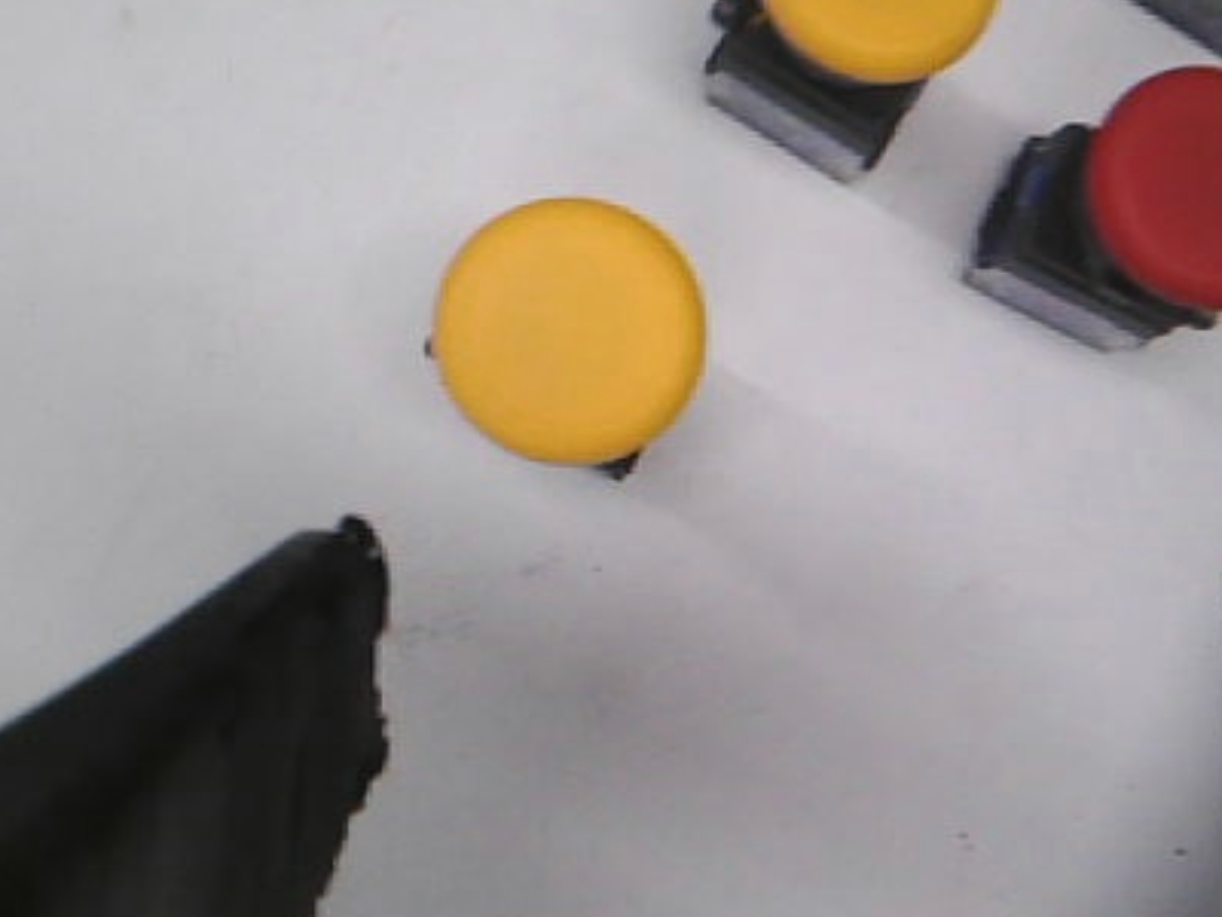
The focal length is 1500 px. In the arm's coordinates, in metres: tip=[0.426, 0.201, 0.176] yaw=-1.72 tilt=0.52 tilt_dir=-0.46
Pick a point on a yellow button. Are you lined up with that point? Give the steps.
Yellow button: pixel (566, 343)
Where the gripper would land: (638, 578)
Offset right in the image ≈ -0.018 m
Offset up in the image ≈ 0.036 m
Image right, in the arm's axes = (cos(yaw), sin(yaw)) = (cos(-1.72), sin(-1.72)) = (-0.149, -0.989)
Image up, in the arm's axes = (-sin(yaw), cos(yaw)) = (0.989, -0.149)
Move = offset right × image right + offset up × image up = -0.018 × (-0.149, -0.989) + 0.036 × (0.989, -0.149) = (0.038, 0.012) m
Goal = tip + move = (0.426, 0.201) + (0.038, 0.012) = (0.464, 0.213) m
Length of the move = √(0.038² + 0.012²) = 0.040 m
Lined up (within 0.02 m)? 0.040 ≥ 0.02, so no
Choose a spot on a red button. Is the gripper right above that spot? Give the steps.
Red button: pixel (1205, 169)
Where the gripper would land: (638, 578)
Offset right in the image ≈ 0.079 m
Offset up in the image ≈ 0.068 m
Image right, in the arm's axes = (cos(yaw), sin(yaw)) = (cos(-1.72), sin(-1.72)) = (-0.149, -0.989)
Image up, in the arm's axes = (-sin(yaw), cos(yaw)) = (0.989, -0.149)
Move = offset right × image right + offset up × image up = 0.079 × (-0.149, -0.989) + 0.068 × (0.989, -0.149) = (0.055, -0.088) m
Goal = tip + move = (0.426, 0.201) + (0.055, -0.088) = (0.481, 0.113) m
Length of the move = √(0.055² + (-0.088)²) = 0.104 m
Lined up (within 0.02 m)? 0.104 ≥ 0.02, so no
